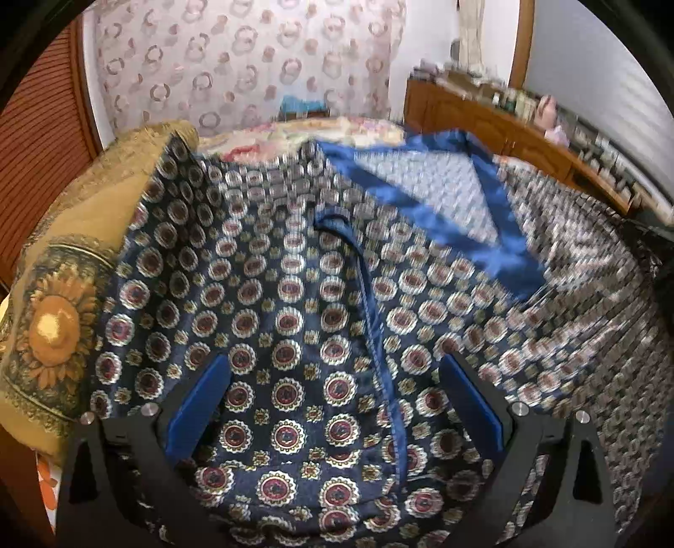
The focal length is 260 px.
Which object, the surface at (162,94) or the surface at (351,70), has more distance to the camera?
the surface at (351,70)
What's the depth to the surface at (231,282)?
14.3 centimeters
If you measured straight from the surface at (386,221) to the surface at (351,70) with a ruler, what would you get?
200.9 centimeters
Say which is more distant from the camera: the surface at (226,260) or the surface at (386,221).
the surface at (386,221)
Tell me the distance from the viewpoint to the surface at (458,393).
8.7 centimeters
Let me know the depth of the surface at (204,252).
15.1 centimeters
